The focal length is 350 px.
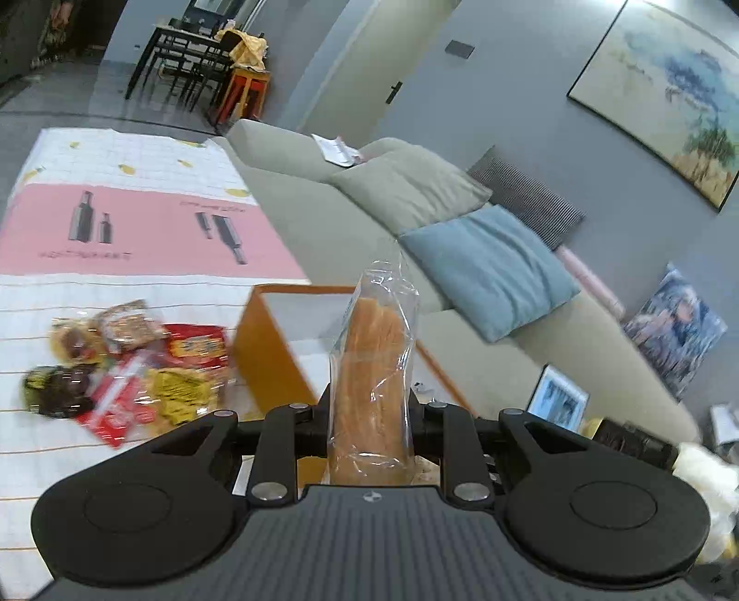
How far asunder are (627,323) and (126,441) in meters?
1.287

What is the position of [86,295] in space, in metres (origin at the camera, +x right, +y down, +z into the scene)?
(-0.381, -0.017, 0.343)

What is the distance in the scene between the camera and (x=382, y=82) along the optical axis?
2514 mm

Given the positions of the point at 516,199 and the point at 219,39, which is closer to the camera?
the point at 516,199

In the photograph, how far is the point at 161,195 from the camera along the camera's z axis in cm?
60.4

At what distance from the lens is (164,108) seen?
227.9cm

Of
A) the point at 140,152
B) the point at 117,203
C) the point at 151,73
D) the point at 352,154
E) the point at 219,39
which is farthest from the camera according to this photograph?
the point at 151,73

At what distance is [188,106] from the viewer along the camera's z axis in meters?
2.599

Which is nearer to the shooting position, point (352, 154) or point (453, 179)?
point (453, 179)

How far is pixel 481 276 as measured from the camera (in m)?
0.898

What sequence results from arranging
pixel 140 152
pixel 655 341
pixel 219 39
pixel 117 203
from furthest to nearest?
pixel 219 39
pixel 655 341
pixel 140 152
pixel 117 203

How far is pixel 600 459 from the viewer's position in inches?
2.45

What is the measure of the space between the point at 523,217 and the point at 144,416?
1240 millimetres

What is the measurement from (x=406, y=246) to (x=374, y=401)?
948mm

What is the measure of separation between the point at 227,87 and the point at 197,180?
2.298 metres

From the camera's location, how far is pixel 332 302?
0.497 meters

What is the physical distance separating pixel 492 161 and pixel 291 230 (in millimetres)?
910

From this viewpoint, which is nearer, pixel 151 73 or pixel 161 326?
pixel 161 326

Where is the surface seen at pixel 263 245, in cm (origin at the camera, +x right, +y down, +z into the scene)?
(-22.1, -12.7, 67.3)

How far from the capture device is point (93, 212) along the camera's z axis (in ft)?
1.467

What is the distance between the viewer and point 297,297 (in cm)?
44.1

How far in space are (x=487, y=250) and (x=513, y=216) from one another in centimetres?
31.3

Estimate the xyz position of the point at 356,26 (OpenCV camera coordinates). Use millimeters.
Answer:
(-115, -2158, 1994)
